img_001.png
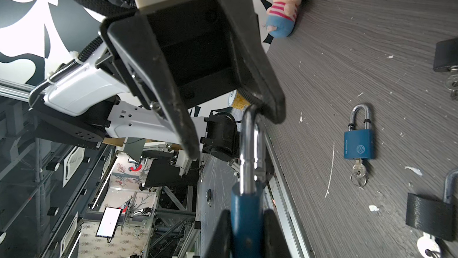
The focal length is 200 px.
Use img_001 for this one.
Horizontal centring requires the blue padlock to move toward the left.
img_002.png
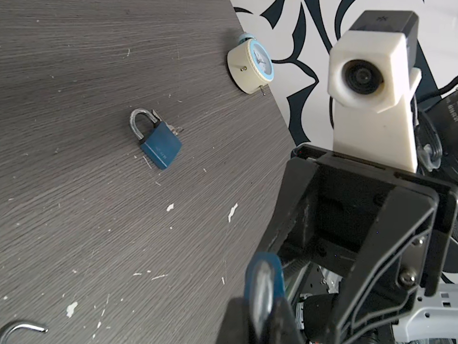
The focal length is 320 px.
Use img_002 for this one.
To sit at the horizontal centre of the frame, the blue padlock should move right.
